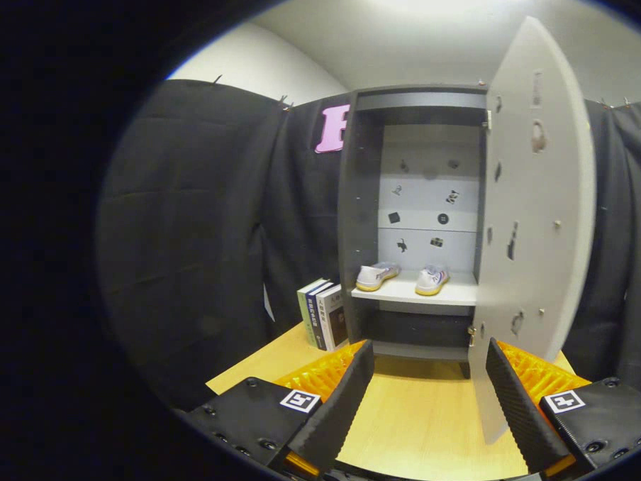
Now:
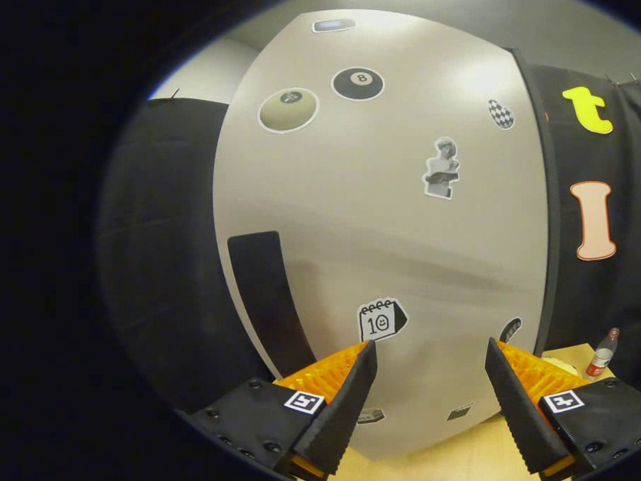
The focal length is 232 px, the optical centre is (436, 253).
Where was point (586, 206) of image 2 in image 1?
hidden
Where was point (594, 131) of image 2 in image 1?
hidden
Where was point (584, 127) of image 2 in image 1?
hidden
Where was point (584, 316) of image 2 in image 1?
hidden
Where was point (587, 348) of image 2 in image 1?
hidden
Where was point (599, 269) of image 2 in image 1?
hidden
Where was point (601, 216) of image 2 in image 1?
hidden
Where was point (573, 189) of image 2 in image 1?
hidden
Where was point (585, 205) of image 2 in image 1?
hidden
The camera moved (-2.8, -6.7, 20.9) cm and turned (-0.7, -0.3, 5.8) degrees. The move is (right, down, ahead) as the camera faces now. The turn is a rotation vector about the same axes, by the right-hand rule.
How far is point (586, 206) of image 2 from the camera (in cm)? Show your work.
Match in image 1: hidden, so can't triangulate
Estimated depth ~ 68.1 cm
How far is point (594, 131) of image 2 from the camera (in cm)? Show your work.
Match in image 1: hidden, so can't triangulate
Estimated depth ~ 62.0 cm
